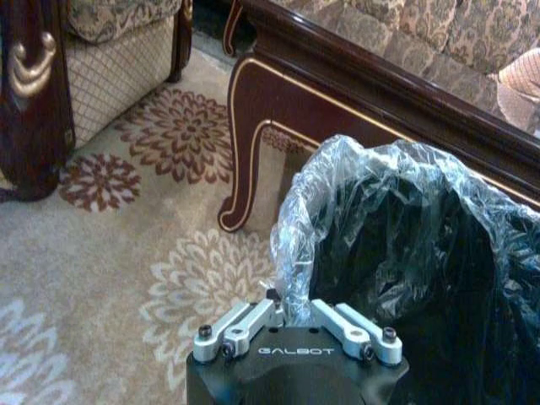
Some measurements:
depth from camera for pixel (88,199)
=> Pixel (88,199) sits about 770 mm away.
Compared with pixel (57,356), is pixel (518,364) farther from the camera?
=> no
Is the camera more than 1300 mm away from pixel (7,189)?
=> no
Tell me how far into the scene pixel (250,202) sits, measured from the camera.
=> Estimated at 815 mm.
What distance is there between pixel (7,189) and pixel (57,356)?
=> Just about 358 mm.
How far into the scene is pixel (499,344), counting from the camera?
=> 209 mm from the camera.
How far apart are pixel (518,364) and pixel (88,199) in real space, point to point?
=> Around 913 mm, point to point.
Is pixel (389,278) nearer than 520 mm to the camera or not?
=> yes
